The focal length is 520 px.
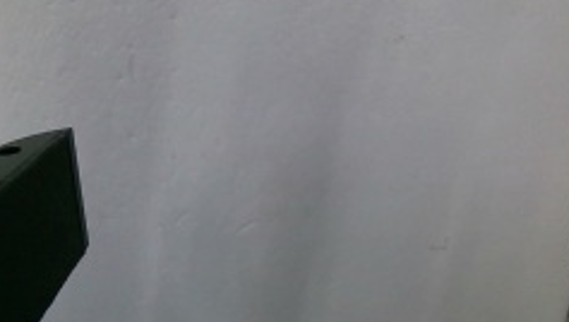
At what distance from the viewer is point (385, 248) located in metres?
0.204

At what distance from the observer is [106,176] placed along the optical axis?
18.9 centimetres

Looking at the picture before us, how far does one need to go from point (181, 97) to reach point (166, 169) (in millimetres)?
27

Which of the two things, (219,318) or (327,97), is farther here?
(219,318)

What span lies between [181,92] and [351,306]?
107 millimetres

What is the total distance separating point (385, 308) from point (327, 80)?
0.095 metres

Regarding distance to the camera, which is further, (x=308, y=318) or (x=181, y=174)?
(x=308, y=318)

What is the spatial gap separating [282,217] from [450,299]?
0.254ft

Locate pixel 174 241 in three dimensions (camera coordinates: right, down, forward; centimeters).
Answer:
(-4.2, 3.0, 19.8)

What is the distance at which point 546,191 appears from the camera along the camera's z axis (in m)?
0.202

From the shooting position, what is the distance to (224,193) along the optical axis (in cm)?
19.3

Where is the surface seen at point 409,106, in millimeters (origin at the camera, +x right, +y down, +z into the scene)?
(45, -20, 189)

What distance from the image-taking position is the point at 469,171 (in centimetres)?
19.8

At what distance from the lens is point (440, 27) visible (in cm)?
18.1

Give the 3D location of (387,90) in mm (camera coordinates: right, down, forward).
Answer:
(37, -26, 187)

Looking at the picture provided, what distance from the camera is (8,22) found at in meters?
0.171

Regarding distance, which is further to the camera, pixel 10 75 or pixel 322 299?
pixel 322 299

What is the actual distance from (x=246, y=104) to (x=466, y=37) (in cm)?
8.2

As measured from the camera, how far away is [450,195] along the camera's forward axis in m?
0.200

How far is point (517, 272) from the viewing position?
8.33 inches

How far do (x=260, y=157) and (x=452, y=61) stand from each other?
7.7 cm
